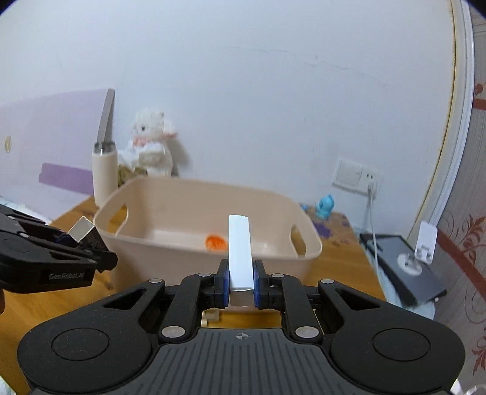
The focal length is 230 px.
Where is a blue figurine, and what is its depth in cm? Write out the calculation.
Position in the image: (324, 206)
Opposite edges: (319, 218), (330, 194)
Size in the image = √((330 − 319)² + (218 − 194)²) = 26 px
Physical size ≈ 7.7 cm
Depth = focal length × physical size ÷ size in the image = 230 × 7.7 ÷ 26 = 68.1 cm
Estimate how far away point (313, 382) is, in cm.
3.8
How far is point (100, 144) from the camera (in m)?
0.422
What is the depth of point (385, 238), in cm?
65.6
